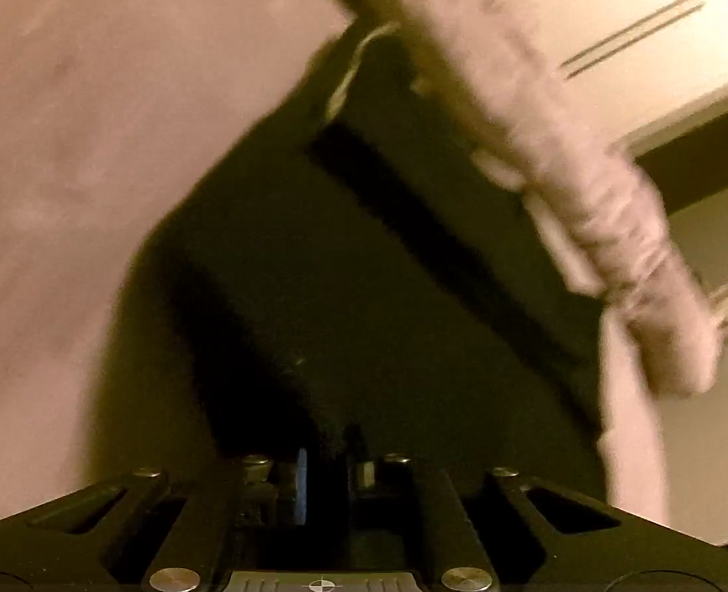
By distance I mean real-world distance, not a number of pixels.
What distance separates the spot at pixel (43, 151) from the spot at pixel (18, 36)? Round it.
3 in

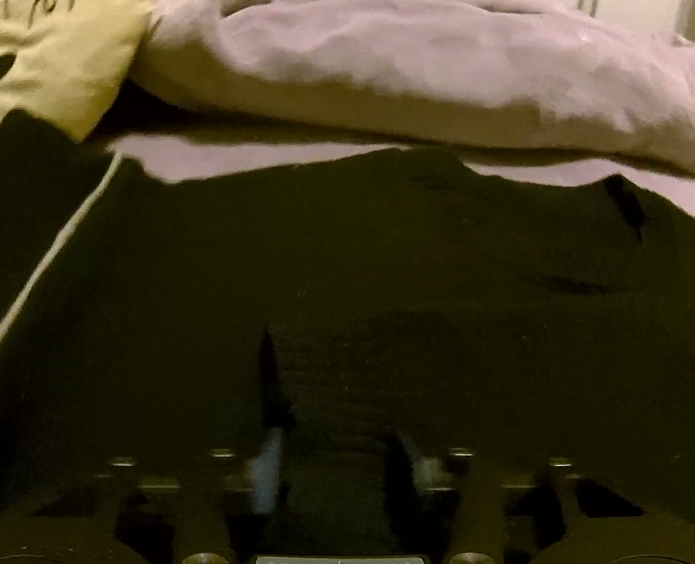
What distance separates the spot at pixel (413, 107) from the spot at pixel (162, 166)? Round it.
8 in

